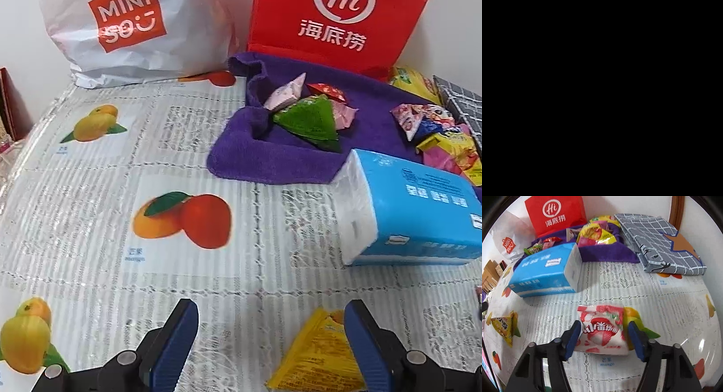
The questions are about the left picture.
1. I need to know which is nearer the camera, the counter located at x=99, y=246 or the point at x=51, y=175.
Pretty sure it's the counter located at x=99, y=246.
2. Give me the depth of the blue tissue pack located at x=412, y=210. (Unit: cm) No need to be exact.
I'd estimate 18 centimetres.
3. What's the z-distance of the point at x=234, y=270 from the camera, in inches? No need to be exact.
Approximately 8 inches.
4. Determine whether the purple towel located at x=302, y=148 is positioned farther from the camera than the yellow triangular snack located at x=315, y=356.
yes
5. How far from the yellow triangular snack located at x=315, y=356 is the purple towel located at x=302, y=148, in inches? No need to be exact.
roughly 7 inches
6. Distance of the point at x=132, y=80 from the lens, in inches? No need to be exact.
I'd estimate 14 inches.
